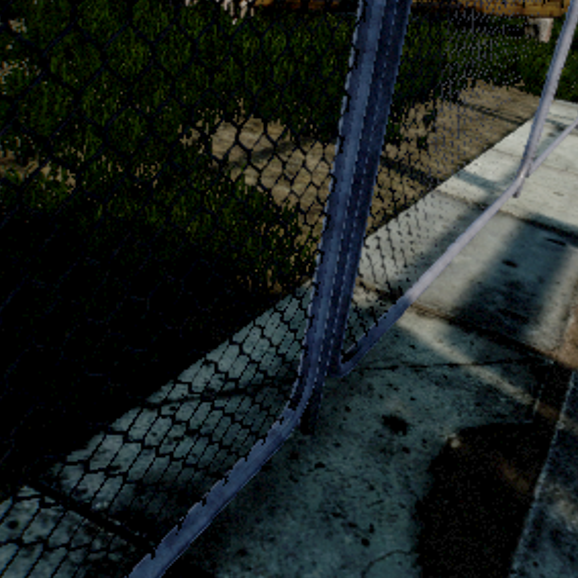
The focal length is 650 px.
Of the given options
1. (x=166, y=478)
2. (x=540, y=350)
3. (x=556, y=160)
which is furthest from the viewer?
(x=556, y=160)

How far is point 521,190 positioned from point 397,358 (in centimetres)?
327

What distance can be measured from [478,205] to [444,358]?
7.92 ft

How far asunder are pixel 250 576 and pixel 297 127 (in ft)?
16.9

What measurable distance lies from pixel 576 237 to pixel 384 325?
8.65ft

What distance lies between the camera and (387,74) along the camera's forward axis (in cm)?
195

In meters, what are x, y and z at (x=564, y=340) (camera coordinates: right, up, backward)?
(1.52, -0.28, -3.40)

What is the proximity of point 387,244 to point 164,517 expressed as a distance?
8.40ft

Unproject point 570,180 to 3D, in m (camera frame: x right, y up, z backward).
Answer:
(2.81, 1.07, -6.18)

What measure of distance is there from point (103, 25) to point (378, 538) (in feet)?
28.1

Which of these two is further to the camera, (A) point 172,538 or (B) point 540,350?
(B) point 540,350

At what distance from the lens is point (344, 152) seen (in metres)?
1.90

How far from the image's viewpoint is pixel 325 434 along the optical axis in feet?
8.30

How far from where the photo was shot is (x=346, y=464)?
2393 millimetres

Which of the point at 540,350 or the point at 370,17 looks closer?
the point at 370,17

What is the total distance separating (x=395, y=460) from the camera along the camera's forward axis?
8.00 ft

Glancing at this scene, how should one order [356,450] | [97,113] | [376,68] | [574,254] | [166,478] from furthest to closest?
[97,113] > [574,254] > [356,450] > [166,478] > [376,68]

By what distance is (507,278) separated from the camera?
399 cm

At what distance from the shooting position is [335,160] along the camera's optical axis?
1.92 m

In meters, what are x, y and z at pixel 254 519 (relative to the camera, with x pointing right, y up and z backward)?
(-0.10, -0.75, -2.13)

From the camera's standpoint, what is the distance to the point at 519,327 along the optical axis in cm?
346

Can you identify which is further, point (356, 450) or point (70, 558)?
point (356, 450)

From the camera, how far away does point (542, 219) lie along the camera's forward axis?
5.06 metres
